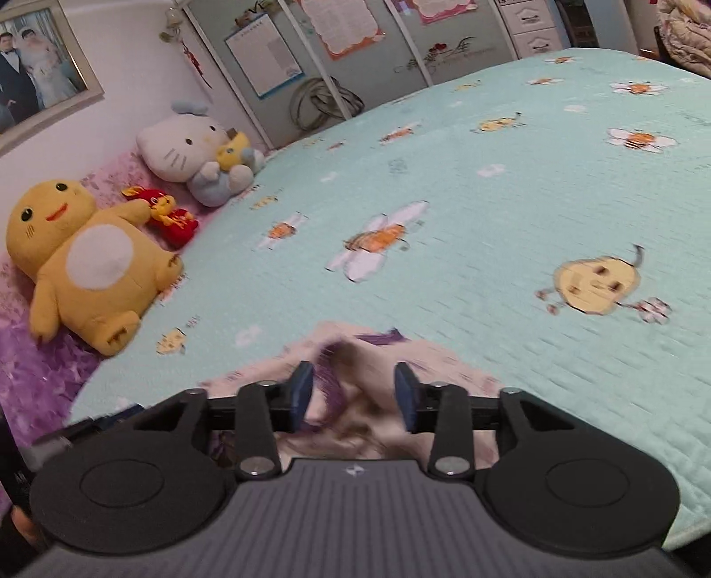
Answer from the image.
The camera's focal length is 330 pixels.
Looking through the camera, the surface at (227, 81) is about 214 centimeters away.
The surface at (531, 367) sits 26 centimeters from the camera.
The surface at (384, 44) and the surface at (172, 159) differ in depth, and the closer of them is the surface at (172, 159).
The depth offset of the surface at (123, 74) relative to the surface at (512, 114) is 54 centimeters.
The surface at (225, 29) is at a depth of 183 centimeters.
The actual distance between the surface at (227, 81) and the surface at (225, 29) is close to 46 centimeters.
